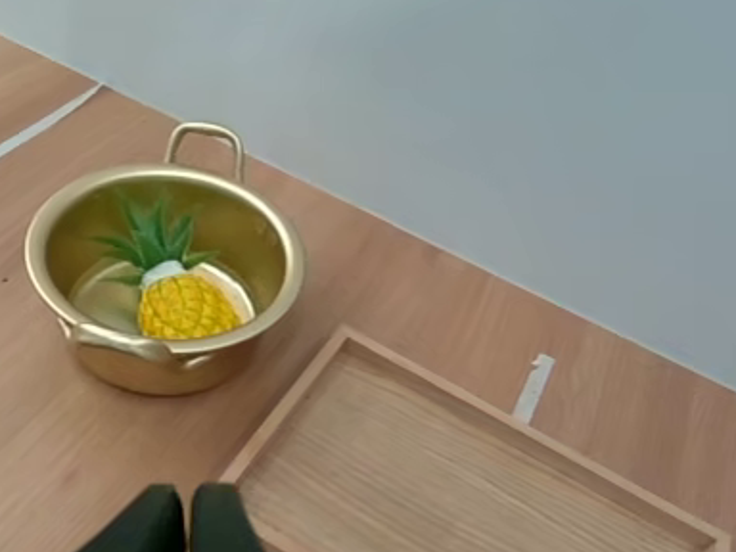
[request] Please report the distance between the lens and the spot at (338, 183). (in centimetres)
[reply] I'd estimate 62.0 cm.
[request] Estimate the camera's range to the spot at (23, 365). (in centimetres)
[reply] Depth: 43.4 cm.
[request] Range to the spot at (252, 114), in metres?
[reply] It's roughly 0.618 m from the lens.
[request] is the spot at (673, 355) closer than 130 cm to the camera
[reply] Yes.
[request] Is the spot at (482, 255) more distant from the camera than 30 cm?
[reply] Yes.
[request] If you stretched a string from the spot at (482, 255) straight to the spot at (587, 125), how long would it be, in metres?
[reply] Estimated: 0.135 m.
